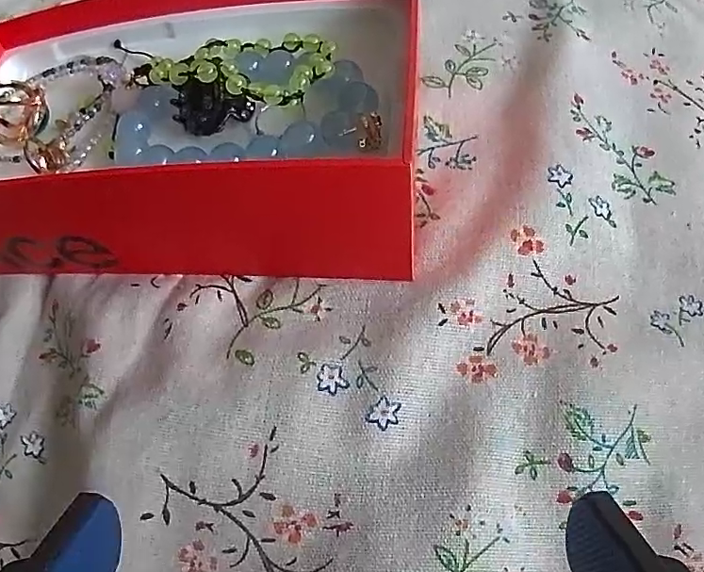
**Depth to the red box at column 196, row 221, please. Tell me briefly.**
About 0.161 metres.

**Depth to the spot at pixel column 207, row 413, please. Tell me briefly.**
About 0.165 metres.

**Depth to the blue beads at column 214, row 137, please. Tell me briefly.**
About 0.165 metres.

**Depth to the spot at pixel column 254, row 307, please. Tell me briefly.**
About 0.183 metres.

